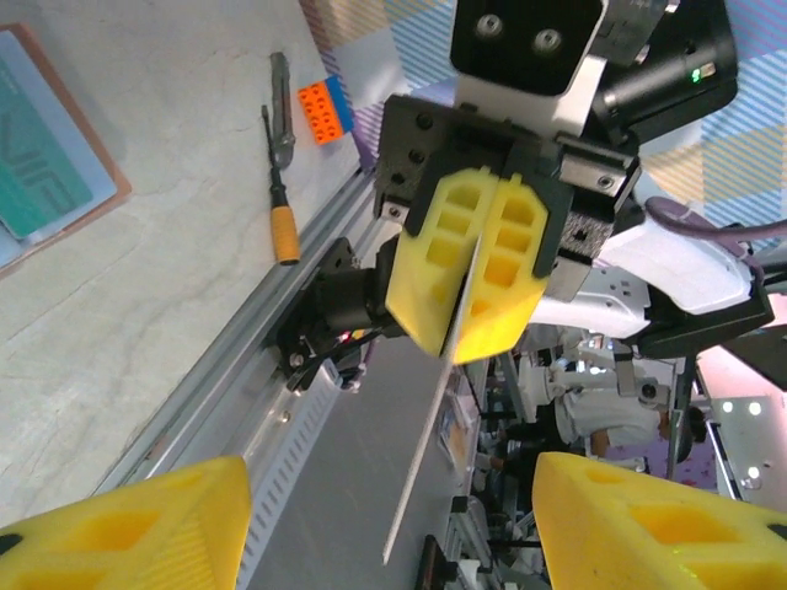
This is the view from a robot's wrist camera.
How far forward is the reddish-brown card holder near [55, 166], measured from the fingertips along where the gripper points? That'd be 204 millimetres.
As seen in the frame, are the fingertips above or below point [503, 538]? In the frame, the fingertips are above point [503, 538].
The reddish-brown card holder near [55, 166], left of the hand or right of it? The reddish-brown card holder near [55, 166]? left.
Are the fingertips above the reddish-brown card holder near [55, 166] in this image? No.
